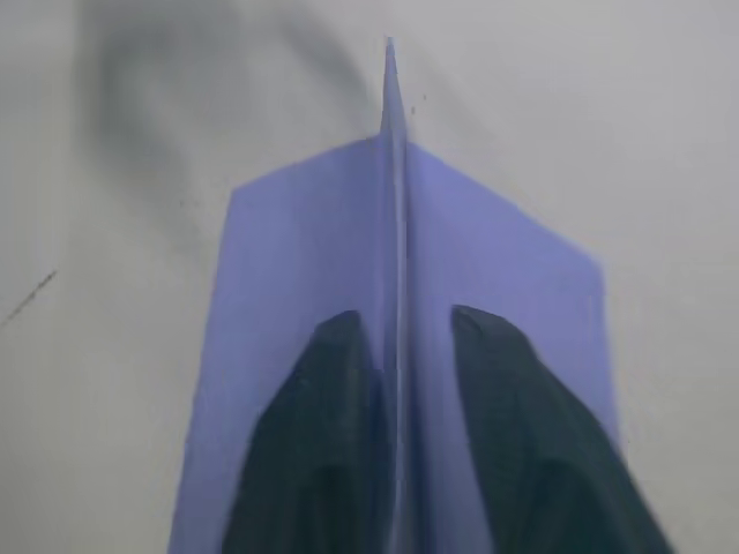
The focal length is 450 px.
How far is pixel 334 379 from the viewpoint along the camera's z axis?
7.1cm

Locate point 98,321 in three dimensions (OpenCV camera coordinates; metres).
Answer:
(-0.072, 0.013, 0.120)

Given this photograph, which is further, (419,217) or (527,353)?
(419,217)

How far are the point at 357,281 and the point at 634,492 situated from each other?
0.238ft

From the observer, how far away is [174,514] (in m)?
0.09

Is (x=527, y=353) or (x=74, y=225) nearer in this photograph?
(x=527, y=353)

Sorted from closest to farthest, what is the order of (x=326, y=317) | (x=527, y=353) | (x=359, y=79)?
1. (x=527, y=353)
2. (x=326, y=317)
3. (x=359, y=79)

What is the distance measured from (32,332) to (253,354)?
0.200 feet

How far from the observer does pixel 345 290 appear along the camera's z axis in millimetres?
115

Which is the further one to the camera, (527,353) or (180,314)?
(180,314)

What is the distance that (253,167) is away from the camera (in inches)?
5.63

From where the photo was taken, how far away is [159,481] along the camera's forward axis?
99 mm

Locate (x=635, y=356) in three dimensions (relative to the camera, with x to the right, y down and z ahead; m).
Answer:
(0.068, 0.021, 0.115)

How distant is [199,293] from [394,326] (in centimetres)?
5.5

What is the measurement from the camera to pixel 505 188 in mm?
140

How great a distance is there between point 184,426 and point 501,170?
116 millimetres

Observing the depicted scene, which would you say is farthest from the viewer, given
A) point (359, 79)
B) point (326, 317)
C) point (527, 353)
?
point (359, 79)

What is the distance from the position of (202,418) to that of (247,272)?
0.127ft

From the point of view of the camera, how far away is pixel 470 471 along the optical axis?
74 millimetres

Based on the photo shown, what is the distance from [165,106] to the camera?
0.511ft

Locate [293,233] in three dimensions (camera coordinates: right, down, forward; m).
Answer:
(-0.021, -0.011, 0.127)

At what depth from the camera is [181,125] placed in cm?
15.2

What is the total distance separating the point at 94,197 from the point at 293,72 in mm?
80
